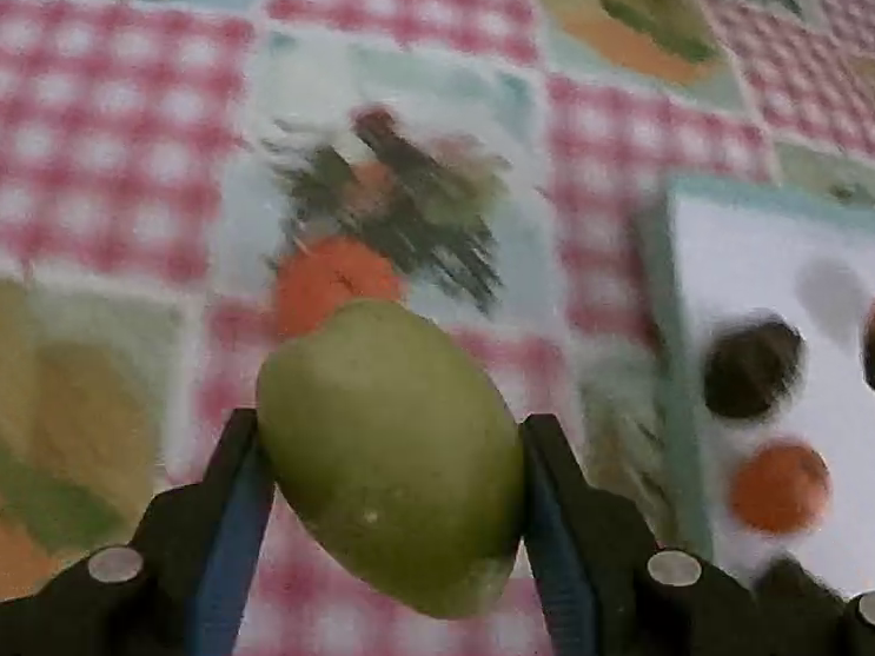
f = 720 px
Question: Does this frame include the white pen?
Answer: Nope.

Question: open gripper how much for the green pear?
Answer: 0.037 metres.

